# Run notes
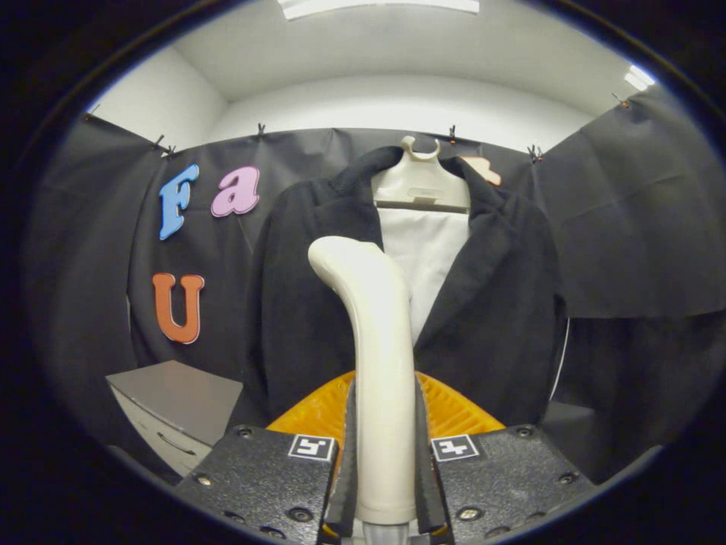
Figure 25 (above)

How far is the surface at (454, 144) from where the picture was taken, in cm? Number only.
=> 78
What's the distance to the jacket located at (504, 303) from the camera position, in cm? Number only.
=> 24
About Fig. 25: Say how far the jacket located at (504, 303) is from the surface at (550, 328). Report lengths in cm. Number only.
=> 8
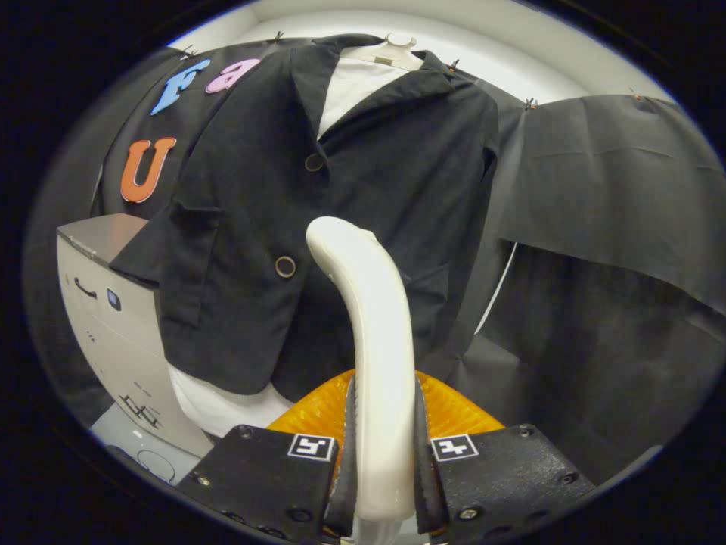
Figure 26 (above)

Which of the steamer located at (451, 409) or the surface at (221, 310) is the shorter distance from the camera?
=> steamer located at (451, 409)
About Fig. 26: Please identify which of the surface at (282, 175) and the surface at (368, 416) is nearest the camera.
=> surface at (368, 416)
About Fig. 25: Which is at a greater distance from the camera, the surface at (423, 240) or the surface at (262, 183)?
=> surface at (262, 183)
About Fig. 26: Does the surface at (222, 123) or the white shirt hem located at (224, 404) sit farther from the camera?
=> white shirt hem located at (224, 404)
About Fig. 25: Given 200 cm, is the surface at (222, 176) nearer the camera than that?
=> yep
